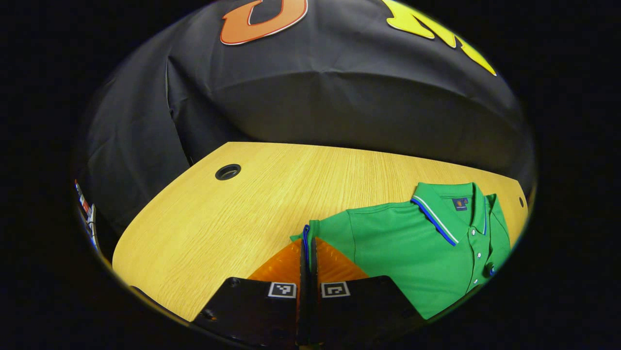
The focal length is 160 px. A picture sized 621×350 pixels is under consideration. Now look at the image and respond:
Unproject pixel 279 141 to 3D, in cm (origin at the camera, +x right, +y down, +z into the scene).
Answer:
(-7.0, -9.9, 34.9)

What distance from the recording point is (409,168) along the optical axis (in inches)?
8.75

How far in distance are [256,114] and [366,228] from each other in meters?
0.33

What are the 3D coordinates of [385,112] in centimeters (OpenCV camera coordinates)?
(13.6, -13.4, 22.9)

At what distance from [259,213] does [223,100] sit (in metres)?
0.34

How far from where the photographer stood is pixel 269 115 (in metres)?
0.31

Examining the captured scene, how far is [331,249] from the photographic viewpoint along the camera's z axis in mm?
119

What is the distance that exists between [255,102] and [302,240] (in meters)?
0.32

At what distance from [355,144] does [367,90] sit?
4.86 inches

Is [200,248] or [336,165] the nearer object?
[200,248]

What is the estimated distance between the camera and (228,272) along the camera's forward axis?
10.4cm

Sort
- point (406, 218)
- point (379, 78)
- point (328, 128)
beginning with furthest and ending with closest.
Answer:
1. point (328, 128)
2. point (379, 78)
3. point (406, 218)

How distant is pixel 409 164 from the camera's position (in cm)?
23.3

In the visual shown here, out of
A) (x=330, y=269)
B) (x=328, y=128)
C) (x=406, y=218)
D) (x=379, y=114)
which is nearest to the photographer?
(x=330, y=269)

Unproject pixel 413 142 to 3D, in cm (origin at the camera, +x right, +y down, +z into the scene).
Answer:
(20.3, -7.9, 24.6)

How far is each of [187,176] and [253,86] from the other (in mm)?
256

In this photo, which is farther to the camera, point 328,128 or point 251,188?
point 328,128

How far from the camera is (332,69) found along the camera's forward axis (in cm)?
20.6

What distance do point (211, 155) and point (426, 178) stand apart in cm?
44.5

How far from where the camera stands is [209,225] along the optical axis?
152 millimetres

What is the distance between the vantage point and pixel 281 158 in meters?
0.27

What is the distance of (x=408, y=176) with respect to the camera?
0.671 ft

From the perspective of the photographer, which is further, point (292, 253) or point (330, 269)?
point (292, 253)
